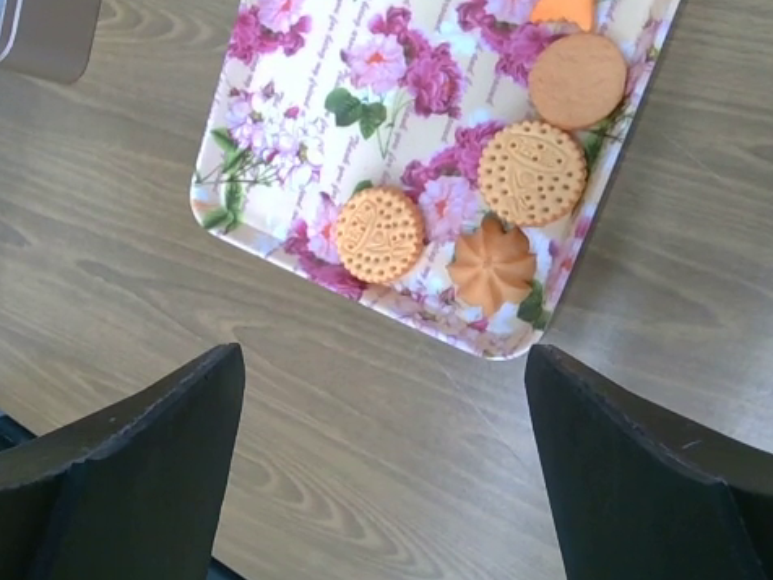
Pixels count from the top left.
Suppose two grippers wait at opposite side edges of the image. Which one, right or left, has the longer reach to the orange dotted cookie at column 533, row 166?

left

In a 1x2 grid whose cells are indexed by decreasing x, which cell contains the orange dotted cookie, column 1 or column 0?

column 0

